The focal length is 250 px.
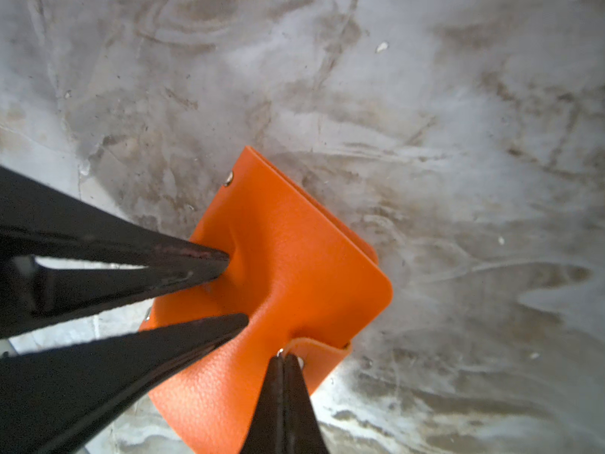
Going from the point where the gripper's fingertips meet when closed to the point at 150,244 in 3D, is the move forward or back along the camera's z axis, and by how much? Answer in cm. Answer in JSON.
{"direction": "back", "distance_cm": 2.0}

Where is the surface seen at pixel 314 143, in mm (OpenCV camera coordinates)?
(4, -31, 102)

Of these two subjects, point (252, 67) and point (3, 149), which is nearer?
point (252, 67)

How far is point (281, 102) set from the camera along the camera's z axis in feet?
0.338

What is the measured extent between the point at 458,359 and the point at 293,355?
6.4 centimetres

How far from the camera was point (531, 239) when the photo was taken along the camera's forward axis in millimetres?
92

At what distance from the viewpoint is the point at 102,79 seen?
0.119 meters

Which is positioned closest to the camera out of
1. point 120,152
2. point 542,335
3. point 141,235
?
point 141,235

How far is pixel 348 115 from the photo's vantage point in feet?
0.323

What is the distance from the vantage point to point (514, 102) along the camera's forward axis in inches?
3.47

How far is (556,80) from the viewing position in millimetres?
85

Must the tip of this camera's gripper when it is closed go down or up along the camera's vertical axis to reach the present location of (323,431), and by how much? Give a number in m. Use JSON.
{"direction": "down", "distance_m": 0.038}

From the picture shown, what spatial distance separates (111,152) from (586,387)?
216mm

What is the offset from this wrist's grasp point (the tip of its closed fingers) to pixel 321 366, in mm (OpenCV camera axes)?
(15, -1, 3)

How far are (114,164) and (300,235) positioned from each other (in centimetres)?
10.5

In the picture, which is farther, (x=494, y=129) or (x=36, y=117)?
(x=36, y=117)

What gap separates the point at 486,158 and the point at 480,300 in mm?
47

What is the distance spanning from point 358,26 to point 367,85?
2.0 cm

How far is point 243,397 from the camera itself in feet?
0.329

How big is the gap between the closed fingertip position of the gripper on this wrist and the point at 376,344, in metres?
0.041

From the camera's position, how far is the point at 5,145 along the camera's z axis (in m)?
0.138

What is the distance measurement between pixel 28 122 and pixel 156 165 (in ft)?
0.292

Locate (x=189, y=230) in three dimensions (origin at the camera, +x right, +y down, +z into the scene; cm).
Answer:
(-5.5, 0.1, 11.9)

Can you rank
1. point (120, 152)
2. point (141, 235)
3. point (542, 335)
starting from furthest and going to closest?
point (120, 152), point (542, 335), point (141, 235)

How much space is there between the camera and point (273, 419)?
65mm

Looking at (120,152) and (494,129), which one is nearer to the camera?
(494,129)

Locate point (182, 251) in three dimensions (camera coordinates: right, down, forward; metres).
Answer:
(-0.040, 0.008, 0.082)
